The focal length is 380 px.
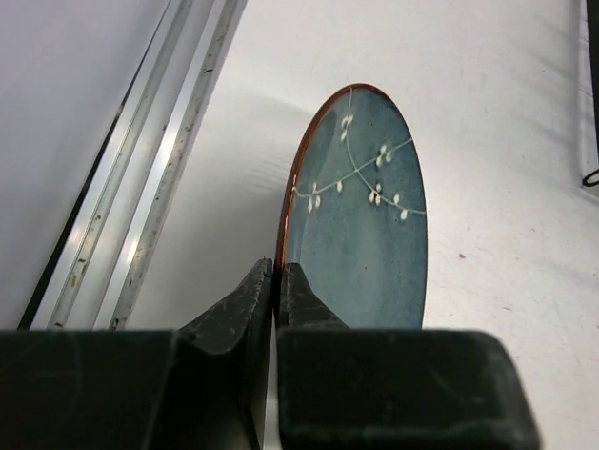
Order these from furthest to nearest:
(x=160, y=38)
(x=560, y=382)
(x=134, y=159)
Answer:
(x=560, y=382)
(x=160, y=38)
(x=134, y=159)

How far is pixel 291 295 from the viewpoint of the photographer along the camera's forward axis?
0.104 metres

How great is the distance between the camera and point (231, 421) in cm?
6.1

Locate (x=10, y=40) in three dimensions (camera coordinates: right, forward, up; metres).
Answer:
(-0.190, 0.242, 0.121)

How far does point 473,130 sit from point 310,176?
0.285m

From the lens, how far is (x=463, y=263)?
1.121 ft

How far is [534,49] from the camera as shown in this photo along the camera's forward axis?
46.3 centimetres

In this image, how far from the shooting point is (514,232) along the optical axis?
376mm

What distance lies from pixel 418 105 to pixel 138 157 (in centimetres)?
26.1

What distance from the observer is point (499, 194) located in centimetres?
38.1

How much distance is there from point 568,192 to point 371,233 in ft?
1.145

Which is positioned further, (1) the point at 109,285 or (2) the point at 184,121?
(2) the point at 184,121

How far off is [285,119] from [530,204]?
0.915 ft

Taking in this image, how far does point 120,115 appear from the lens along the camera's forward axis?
27.4cm

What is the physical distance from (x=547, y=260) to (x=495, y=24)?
0.922 feet

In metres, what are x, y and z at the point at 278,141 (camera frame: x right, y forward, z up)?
(-0.017, 0.297, 0.066)

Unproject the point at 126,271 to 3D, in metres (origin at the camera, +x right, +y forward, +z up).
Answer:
(-0.116, 0.248, -0.031)

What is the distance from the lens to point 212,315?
9.0cm

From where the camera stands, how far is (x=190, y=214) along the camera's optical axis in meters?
0.255

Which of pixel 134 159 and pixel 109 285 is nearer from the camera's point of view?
pixel 109 285

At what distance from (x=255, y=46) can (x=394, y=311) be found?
0.239m

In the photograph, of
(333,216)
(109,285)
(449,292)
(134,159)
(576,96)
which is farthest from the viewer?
(576,96)

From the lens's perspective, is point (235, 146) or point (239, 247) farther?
point (235, 146)
